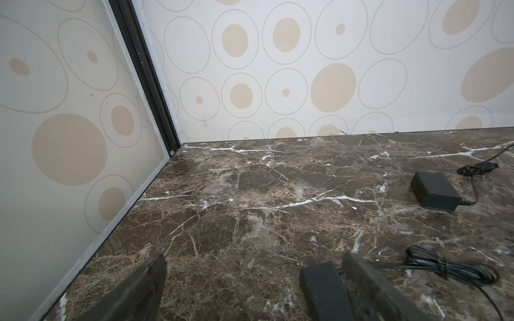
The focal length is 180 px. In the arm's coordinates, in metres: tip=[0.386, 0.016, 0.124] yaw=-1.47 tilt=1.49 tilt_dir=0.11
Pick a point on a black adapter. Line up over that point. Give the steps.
Black adapter: pixel (434, 191)
Going straight down, the gripper lands: below the image
Error right in the image: about 0.237 m
Error up in the image: about 0.127 m
Image right, in the arm's axes = (cos(yaw), sin(yaw)) = (cos(-1.47), sin(-1.47)) = (0.101, -0.995)
Image up, in the arm's axes = (-sin(yaw), cos(yaw)) = (0.995, 0.101)
Move = error right * image right + error up * image up = 0.237 * (0.101, -0.995) + 0.127 * (0.995, 0.101) = (0.150, -0.223) m
Goal = tip + move = (0.386, 0.016) + (0.150, -0.223) = (0.536, -0.207) m
Length of the move = sqrt(0.150^2 + (-0.223)^2) = 0.269 m
Already lined up (within 0.02 m)? 0.269 >= 0.02, so no
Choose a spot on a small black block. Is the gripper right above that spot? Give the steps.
Small black block: pixel (324, 292)
Going straight down, the gripper lands: below the image
Error right in the image: about 0.056 m
Error up in the image: about 0.025 m
Image right, in the arm's axes = (cos(yaw), sin(yaw)) = (cos(-1.47), sin(-1.47)) = (0.101, -0.995)
Image up, in the arm's axes = (-sin(yaw), cos(yaw)) = (0.995, 0.101)
Move = error right * image right + error up * image up = 0.056 * (0.101, -0.995) + 0.025 * (0.995, 0.101) = (0.031, -0.053) m
Goal = tip + move = (0.386, 0.016) + (0.031, -0.053) = (0.417, -0.037) m
Length of the move = sqrt(0.031^2 + (-0.053)^2) = 0.061 m
Lined up (within 0.02 m)? 0.061 >= 0.02, so no
